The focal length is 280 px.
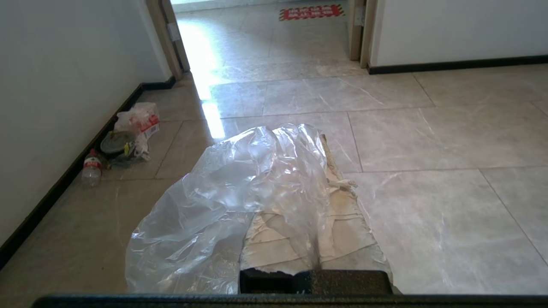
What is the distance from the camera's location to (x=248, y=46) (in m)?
2.090

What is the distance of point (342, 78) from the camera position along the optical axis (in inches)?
61.62

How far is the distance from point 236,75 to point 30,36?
3.237 feet

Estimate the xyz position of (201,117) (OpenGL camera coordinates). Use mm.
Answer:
(-369, 191, -1403)

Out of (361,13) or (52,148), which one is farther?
(361,13)

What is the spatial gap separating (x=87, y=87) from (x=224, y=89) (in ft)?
2.188

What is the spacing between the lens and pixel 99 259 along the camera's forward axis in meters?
0.853

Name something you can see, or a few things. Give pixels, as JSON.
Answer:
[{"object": "trash bag", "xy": [239, 179]}]

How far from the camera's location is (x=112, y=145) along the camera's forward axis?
3.804ft

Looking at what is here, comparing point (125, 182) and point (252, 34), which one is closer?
point (125, 182)

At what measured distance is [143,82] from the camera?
5.473ft

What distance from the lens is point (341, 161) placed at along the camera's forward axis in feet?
3.499

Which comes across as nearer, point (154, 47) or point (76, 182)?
point (76, 182)

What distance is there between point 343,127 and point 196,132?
679 millimetres

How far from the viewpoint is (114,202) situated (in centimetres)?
102.5

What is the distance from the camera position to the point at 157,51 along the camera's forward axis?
156.5 centimetres

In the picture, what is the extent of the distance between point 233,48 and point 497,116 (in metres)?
1.685

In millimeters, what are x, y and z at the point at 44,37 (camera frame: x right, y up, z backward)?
(-873, 446, -1046)
